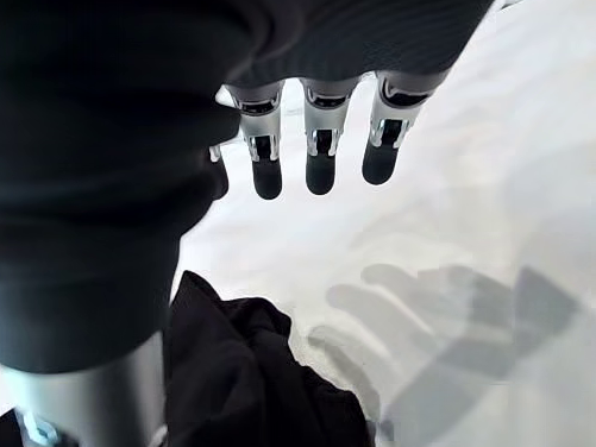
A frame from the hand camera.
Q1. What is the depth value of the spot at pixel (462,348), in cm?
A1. 22 cm

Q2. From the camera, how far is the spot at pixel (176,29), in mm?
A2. 52 mm

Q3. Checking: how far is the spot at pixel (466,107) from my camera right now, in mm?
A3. 319 mm

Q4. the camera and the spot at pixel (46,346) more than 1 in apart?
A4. yes

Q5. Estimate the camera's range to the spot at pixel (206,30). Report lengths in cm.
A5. 6 cm

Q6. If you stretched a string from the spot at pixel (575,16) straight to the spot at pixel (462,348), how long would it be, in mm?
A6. 290 mm

